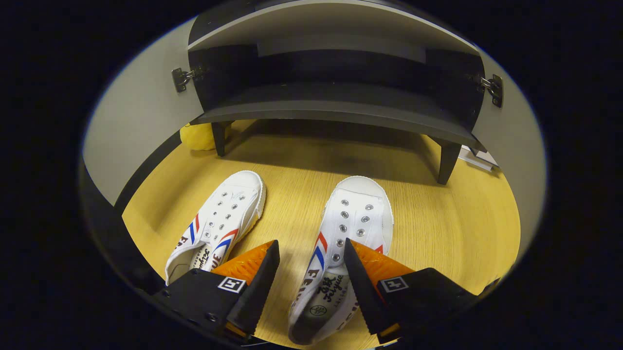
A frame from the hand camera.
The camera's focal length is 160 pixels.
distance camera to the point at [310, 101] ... 19.0 cm
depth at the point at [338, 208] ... 16.3 cm
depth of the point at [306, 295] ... 9.6 cm
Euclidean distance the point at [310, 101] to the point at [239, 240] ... 22.8 cm
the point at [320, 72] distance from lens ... 31.5 cm
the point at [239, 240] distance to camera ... 16.3 cm
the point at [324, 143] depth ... 31.1 cm
